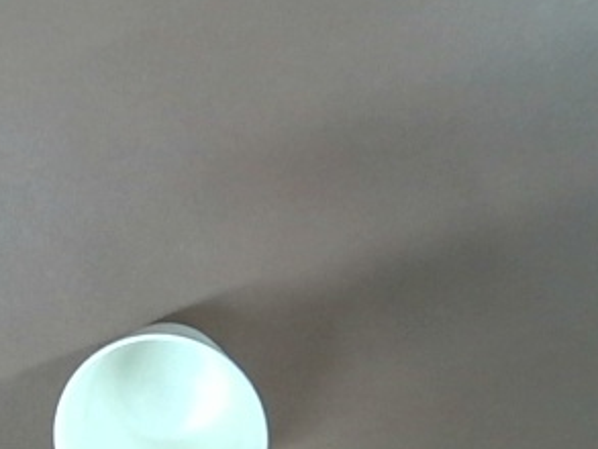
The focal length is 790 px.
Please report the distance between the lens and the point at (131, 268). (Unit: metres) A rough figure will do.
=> 0.35 m or so.
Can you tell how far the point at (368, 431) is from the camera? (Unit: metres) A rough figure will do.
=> 0.37 m.
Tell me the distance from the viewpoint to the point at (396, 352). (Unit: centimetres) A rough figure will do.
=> Looks like 37 cm.
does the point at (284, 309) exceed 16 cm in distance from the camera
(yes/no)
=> yes
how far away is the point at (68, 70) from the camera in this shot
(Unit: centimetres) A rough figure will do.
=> Roughly 34 cm.
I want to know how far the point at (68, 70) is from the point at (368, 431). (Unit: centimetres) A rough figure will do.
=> approx 21 cm
